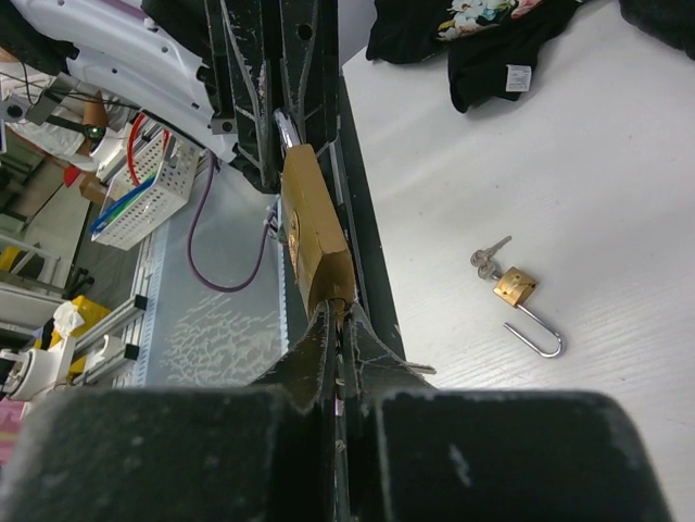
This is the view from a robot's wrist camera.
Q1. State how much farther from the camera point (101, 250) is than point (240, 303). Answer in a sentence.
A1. That's about 313.7 centimeters.

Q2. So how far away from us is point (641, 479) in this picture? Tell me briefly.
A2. About 3.1 centimeters.

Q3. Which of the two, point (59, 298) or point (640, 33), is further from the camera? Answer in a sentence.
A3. Point (59, 298) lies farther out.

